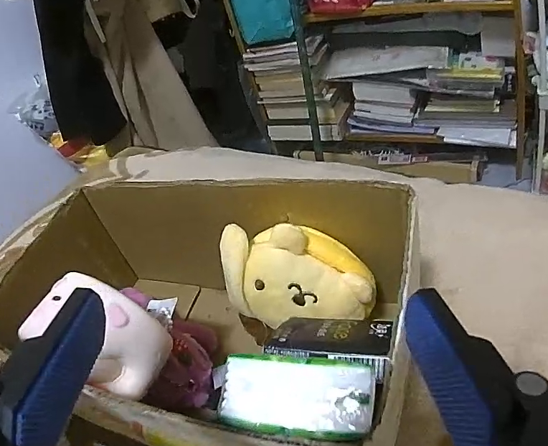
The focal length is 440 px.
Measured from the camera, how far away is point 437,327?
0.098 m

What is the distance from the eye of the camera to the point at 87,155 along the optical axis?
3.873 feet

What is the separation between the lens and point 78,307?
0.100m

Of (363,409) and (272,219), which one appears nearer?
(363,409)

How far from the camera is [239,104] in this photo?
47.79 inches

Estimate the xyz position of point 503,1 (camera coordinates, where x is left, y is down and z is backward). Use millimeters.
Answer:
(-463, -424, -712)

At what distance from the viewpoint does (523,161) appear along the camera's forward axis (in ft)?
2.980

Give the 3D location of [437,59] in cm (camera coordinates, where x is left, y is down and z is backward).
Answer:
(-37.2, -35.8, -89.7)

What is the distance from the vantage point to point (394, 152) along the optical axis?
3.567 ft

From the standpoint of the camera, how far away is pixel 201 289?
0.359 m

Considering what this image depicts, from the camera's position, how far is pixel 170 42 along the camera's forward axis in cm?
110.8

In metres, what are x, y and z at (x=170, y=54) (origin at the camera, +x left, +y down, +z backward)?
(0.271, -0.436, -1.077)

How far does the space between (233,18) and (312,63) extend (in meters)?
0.234

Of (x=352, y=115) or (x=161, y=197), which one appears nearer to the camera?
(x=161, y=197)

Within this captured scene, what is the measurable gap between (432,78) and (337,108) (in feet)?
0.839

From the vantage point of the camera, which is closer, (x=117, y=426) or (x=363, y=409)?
(x=363, y=409)

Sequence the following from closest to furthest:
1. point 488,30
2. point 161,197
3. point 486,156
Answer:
1. point 161,197
2. point 488,30
3. point 486,156

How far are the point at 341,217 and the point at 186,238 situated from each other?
4.69 inches

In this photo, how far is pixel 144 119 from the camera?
1.179 metres

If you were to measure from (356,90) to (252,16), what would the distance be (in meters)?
0.304

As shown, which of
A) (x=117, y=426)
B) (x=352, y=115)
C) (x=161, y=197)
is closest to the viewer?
(x=117, y=426)

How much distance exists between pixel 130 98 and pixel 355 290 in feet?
3.438

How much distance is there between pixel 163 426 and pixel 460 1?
897 millimetres
